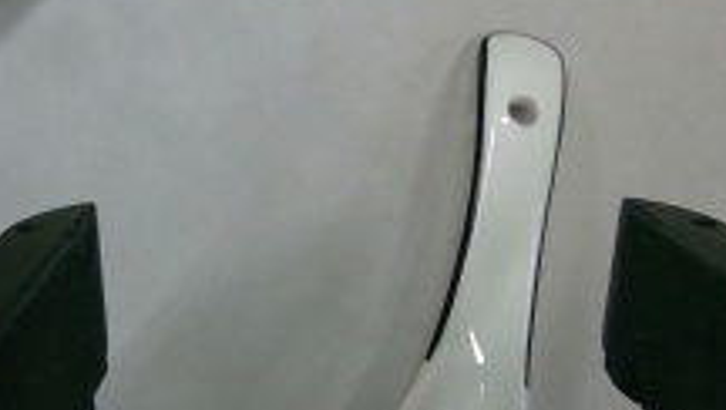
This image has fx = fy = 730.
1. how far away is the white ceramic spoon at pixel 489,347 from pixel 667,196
about 0.052 metres
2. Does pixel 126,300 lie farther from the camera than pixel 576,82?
no
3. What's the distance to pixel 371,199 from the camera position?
about 0.144 metres
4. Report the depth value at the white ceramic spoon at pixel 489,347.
about 0.134 metres
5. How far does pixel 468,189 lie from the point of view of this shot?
about 0.148 metres
